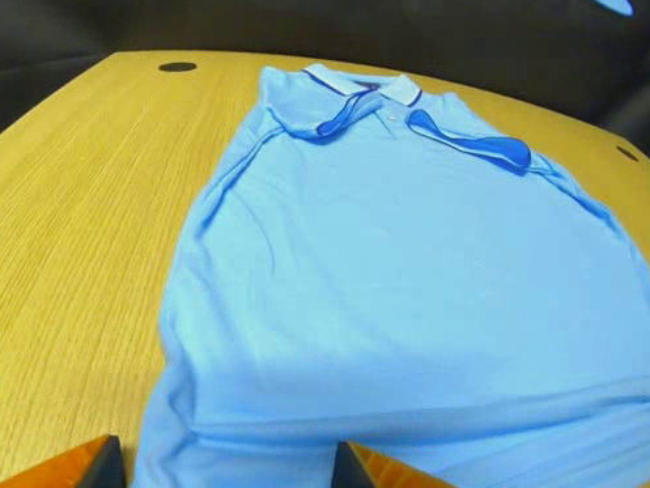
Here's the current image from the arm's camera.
- the point at 171,465 depth: 4.9 in
- distance from the light blue polo shirt seen at 403,293 to the wooden table seen at 12,293: 8.1 in
- the wooden table seen at 12,293 camera range: 6.5 in
- the light blue polo shirt seen at 403,293 z-depth: 8.7 in
- the point at 58,450 z-depth: 4.5 in
- estimated 3D distance, the point at 526,306 to the point at 574,247: 4.4 in
- estimated depth of the point at 526,306: 9.1 in
- the point at 169,436 distance from viewpoint: 5.2 in
